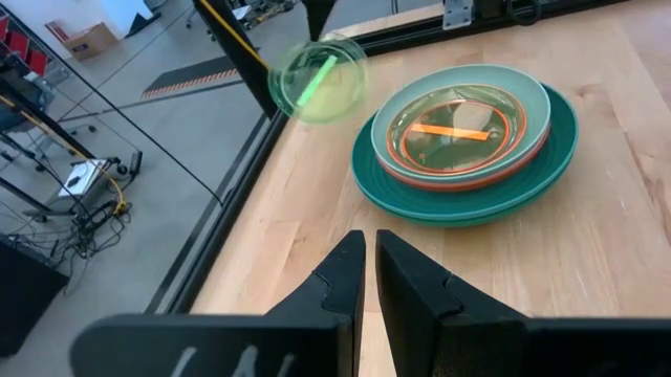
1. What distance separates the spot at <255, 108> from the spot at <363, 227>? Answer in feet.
9
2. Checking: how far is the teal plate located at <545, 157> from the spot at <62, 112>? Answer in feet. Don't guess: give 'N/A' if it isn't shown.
19
